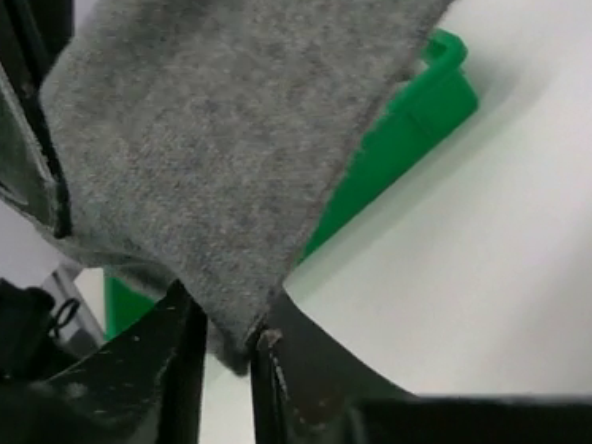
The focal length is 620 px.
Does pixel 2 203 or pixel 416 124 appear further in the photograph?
pixel 2 203

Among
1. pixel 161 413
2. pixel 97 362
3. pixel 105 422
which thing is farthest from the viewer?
pixel 97 362

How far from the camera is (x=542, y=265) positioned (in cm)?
37.7

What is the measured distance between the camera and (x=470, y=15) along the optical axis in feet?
1.929

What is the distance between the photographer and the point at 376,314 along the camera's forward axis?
0.434 meters

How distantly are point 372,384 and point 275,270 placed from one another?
0.034m

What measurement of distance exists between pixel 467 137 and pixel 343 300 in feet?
0.518

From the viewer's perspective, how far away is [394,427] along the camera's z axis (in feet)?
0.115

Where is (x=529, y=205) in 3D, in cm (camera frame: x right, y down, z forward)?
(14.8, -1.1, 40.9)

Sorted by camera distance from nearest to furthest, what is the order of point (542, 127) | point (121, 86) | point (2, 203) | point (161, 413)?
point (161, 413), point (121, 86), point (542, 127), point (2, 203)

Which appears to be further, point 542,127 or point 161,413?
point 542,127

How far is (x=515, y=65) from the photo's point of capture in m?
0.501

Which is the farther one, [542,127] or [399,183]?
[399,183]

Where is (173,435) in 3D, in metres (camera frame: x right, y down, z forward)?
(-0.014, 0.024, 0.072)

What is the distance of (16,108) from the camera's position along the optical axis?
12.1cm

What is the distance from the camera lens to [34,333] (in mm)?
529

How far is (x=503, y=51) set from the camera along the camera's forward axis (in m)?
0.521

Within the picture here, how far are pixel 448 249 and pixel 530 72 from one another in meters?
0.164

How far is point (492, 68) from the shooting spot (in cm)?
51.7

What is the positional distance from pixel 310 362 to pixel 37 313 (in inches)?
19.90

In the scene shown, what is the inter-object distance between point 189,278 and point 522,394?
27.6cm

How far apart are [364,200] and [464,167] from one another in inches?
3.25

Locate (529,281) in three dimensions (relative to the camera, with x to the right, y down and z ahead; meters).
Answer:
(0.135, 0.034, 0.376)
